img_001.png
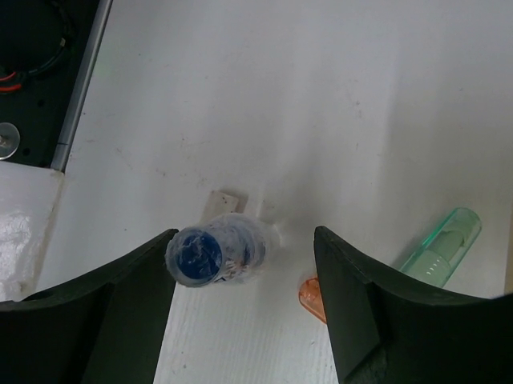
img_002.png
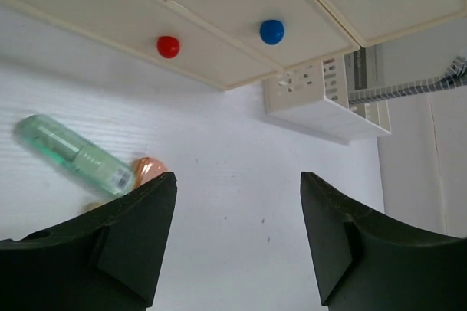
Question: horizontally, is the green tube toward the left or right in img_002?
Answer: Left

